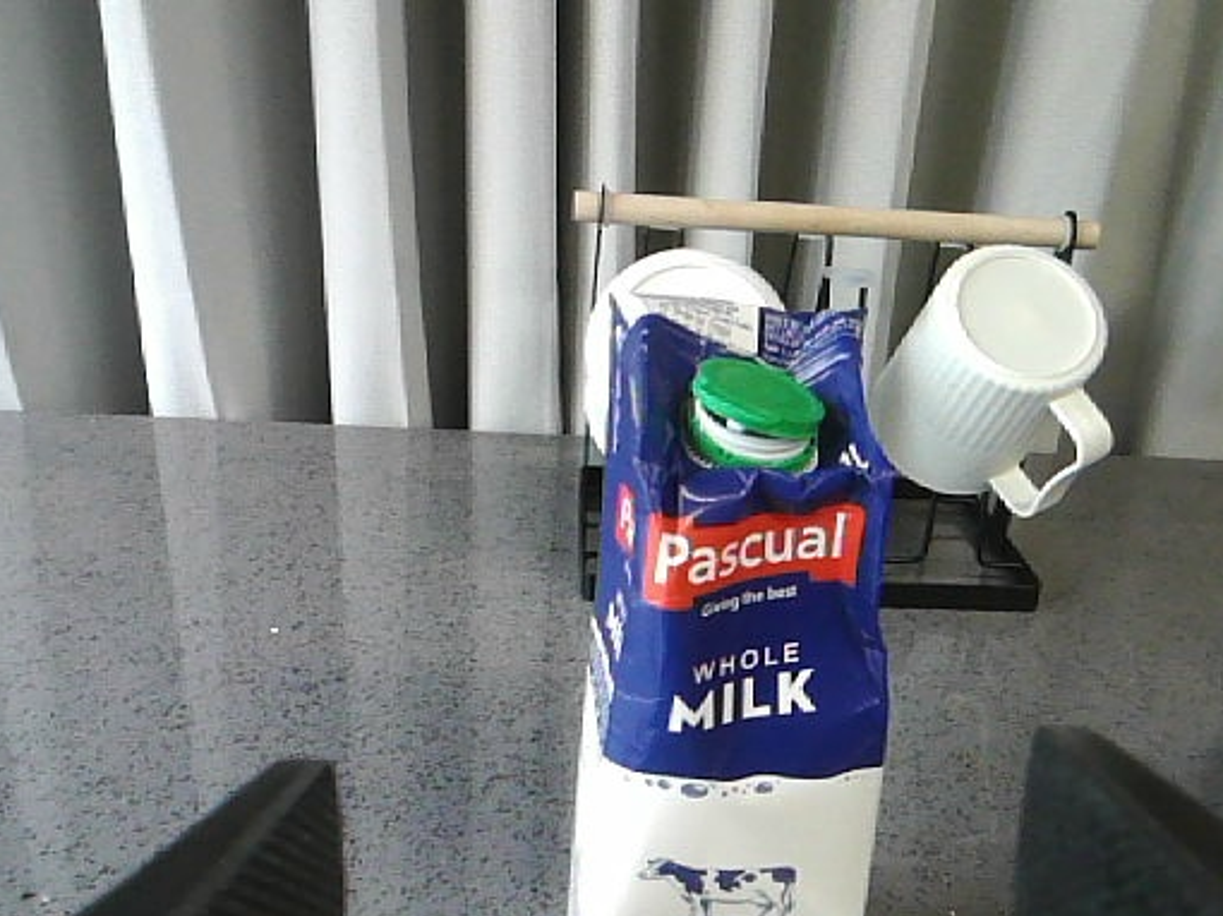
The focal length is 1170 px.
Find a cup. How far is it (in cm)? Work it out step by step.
Position in the image: (1003, 348)
Endpoints: (941, 492), (1081, 280)
Size in the image = √((1081 - 941)² + (492 - 280)²) = 254 px
Physical size ≈ 11.6 cm
Depth = focal length × physical size / size in the image = 1170 × 11.6 / 254 = 53.4 cm
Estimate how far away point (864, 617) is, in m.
0.271
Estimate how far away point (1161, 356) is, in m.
0.783
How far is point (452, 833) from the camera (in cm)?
40.6
